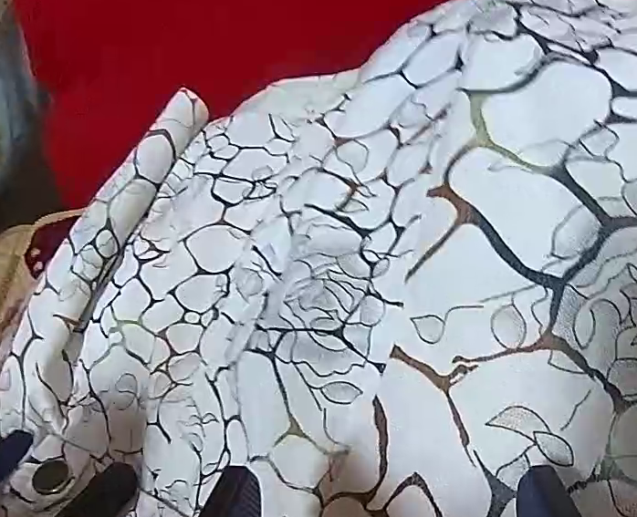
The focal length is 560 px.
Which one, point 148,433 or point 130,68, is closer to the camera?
point 148,433

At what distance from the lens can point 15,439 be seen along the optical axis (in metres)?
0.28

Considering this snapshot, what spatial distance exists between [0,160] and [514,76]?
101.5cm

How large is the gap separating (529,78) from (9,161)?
1040mm

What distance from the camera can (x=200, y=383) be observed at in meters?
0.23

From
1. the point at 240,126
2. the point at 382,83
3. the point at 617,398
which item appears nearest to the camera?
the point at 617,398

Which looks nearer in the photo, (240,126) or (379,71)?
(379,71)

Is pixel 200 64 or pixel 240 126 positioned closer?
pixel 240 126

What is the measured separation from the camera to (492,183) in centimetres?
15.4

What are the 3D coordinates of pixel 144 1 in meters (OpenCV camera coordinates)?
(-0.198, -0.289, 0.562)

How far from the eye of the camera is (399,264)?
167 mm

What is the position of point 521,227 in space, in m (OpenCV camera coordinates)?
(0.053, -0.009, 0.142)

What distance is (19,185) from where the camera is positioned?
2.956 ft

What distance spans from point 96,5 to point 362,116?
1.861ft

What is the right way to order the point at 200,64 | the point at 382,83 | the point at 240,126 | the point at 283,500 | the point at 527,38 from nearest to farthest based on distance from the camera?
1. the point at 283,500
2. the point at 527,38
3. the point at 382,83
4. the point at 240,126
5. the point at 200,64

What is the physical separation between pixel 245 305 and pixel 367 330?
0.10m

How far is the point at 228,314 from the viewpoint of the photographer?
0.25 metres

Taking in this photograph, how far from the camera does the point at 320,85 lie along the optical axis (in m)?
0.35

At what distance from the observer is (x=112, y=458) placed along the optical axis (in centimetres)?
26.0

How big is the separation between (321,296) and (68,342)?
20.2 centimetres

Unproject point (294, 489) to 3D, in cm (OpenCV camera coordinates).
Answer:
(-0.7, 6.2, 14.2)

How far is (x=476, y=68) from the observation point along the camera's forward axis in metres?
0.18

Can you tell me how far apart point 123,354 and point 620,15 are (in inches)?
10.94
